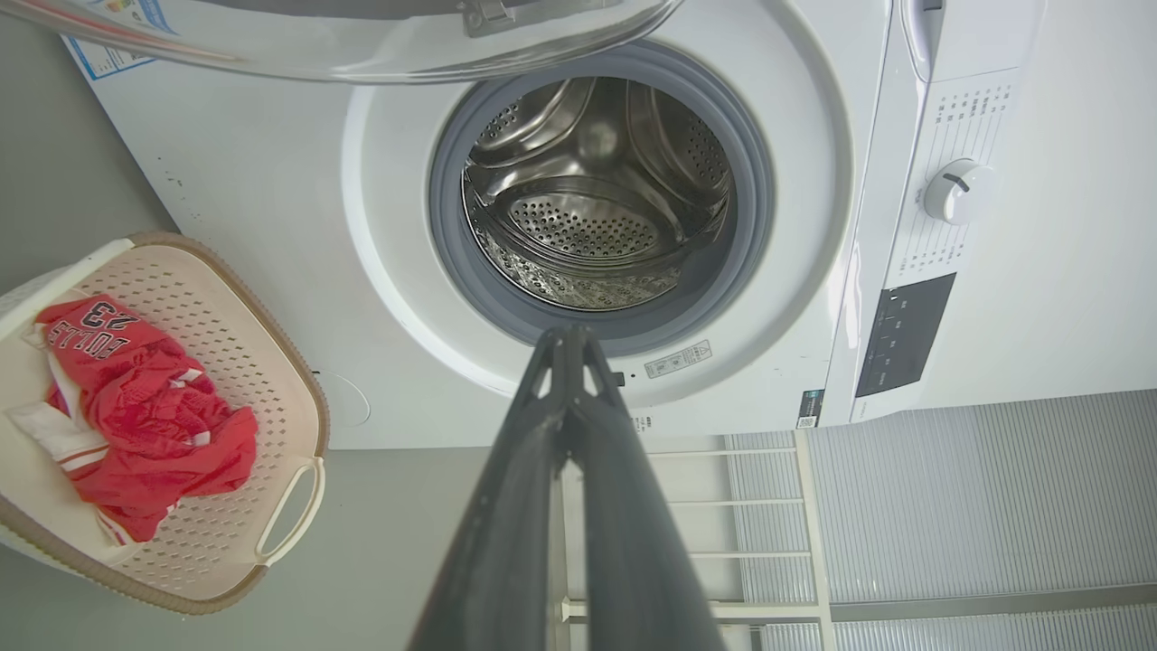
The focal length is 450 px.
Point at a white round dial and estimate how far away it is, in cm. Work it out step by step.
Position in the image: (958, 195)
Endpoints: (946, 221), (972, 161)
Size in pixels = √((972 − 946)² + (221 − 161)²) = 65 px
Actual size ≈ 5.7 cm
Distance from the camera = focal length × actual size / size in pixels = 450 × 5.7 / 65 = 39.5 cm
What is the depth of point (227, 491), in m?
0.469
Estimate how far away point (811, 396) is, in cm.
52.7
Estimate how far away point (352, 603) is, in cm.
72.8
